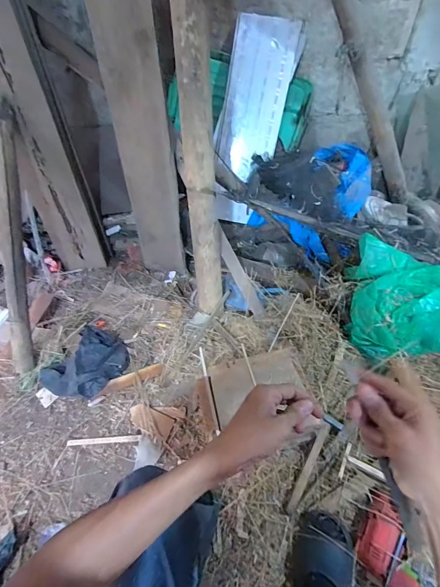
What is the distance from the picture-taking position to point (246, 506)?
780mm

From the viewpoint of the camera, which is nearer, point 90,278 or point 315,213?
point 315,213

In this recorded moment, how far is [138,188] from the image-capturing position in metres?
1.095

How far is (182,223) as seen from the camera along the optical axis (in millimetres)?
1170

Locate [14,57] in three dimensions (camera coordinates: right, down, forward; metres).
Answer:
(-0.567, -0.652, 0.866)

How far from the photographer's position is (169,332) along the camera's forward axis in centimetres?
105.3

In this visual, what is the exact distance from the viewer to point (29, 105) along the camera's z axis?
3.079 ft

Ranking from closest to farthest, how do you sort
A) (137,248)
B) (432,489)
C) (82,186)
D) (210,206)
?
(432,489) < (210,206) < (82,186) < (137,248)

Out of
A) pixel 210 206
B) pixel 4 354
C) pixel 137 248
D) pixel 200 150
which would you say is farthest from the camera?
pixel 137 248

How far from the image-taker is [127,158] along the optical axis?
1.019 metres

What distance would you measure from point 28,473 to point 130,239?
0.811 metres

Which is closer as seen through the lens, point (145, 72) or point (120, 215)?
point (145, 72)

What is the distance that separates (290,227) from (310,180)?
17.3 cm

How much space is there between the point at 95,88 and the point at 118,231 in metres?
0.552

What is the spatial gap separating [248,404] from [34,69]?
1088 millimetres

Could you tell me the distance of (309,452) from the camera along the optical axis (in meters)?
0.829

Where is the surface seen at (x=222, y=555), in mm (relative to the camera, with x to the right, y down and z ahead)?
(4, 581, 730)

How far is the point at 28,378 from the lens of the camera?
992 mm

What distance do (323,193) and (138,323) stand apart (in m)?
0.768

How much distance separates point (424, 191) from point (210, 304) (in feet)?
3.609

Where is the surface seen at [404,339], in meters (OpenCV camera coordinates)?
(0.509, 0.125, 0.911)

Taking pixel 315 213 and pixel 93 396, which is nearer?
pixel 93 396

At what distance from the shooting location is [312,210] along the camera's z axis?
106.4 cm
